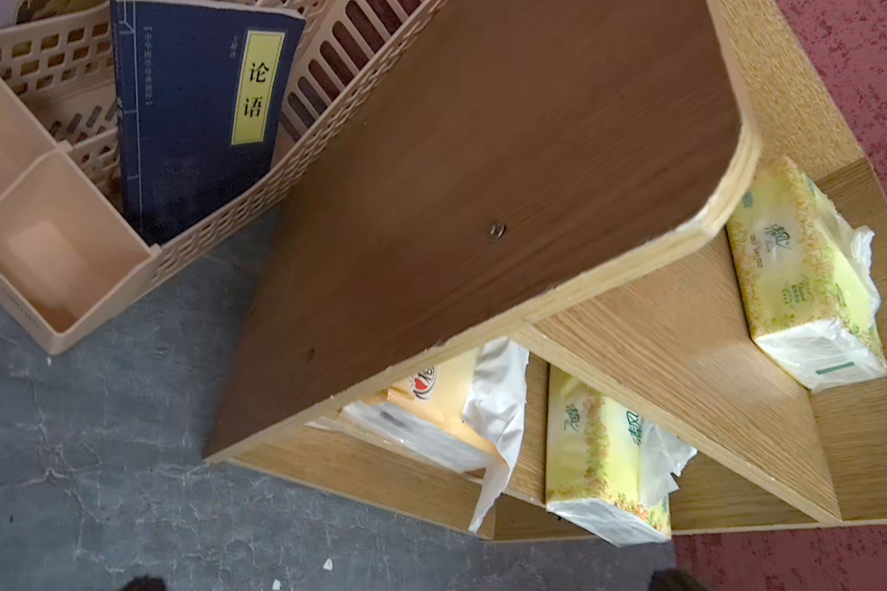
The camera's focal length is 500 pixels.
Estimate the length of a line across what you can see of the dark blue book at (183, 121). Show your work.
True span ≈ 12.7 cm
Edges: (121, 116), (276, 130)
Span in the image = √((276 − 121)² + (130 − 116)²) = 156 px
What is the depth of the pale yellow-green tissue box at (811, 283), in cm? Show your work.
True span ≈ 14.8 cm
Edges: (783, 158), (834, 386)
Span in the image = √((834 − 783)² + (386 − 158)²) = 234 px
Depth = focal length × true span ÷ span in the image = 500 × 14.8 ÷ 234 = 31.6 cm
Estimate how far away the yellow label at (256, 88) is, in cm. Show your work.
True span ≈ 8.6 cm
Edges: (249, 143), (265, 31)
Span in the image = √((265 − 249)² + (143 − 31)²) = 113 px
Depth = focal length × true span ÷ span in the image = 500 × 8.6 ÷ 113 = 38.1 cm
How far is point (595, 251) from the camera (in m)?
0.148
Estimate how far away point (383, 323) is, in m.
0.239
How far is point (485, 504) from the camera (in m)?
0.296
